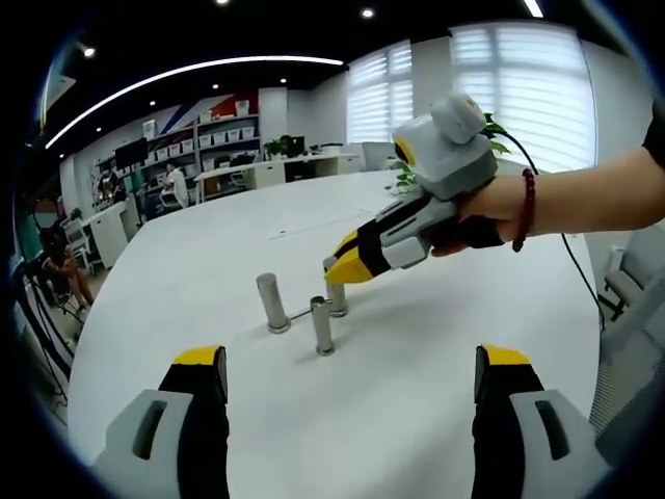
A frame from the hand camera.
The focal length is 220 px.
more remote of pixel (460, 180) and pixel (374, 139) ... pixel (374, 139)
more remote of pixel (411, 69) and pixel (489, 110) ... pixel (411, 69)
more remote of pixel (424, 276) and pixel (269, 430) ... pixel (424, 276)
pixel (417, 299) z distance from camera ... 10.3 inches
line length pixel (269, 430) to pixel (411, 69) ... 146.4 inches
